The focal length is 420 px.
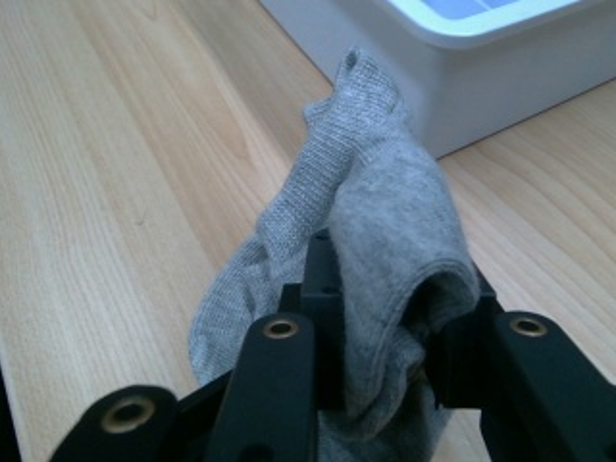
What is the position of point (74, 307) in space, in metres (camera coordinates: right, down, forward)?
(-0.093, 0.030, 0.175)

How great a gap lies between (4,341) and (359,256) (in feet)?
0.523

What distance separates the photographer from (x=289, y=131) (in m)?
0.224

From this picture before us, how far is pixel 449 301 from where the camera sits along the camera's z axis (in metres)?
0.074

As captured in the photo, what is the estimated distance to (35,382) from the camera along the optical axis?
16.0 centimetres

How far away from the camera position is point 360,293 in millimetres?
73

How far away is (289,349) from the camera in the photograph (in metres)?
0.064

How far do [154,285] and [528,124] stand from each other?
20.8 centimetres

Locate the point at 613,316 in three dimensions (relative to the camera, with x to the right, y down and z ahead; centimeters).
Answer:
(12.7, 3.6, 16.3)

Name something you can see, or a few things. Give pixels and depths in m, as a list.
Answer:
- sock (362, 239): 0.076 m

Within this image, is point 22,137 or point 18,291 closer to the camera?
point 18,291

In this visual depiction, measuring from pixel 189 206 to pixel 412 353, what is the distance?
0.491ft

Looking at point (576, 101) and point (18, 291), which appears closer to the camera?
point (18, 291)

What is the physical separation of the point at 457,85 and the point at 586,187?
0.095 m

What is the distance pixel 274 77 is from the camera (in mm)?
248

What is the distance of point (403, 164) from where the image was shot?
0.289 feet

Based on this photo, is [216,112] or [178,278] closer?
[178,278]

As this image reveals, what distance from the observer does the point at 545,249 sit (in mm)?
181
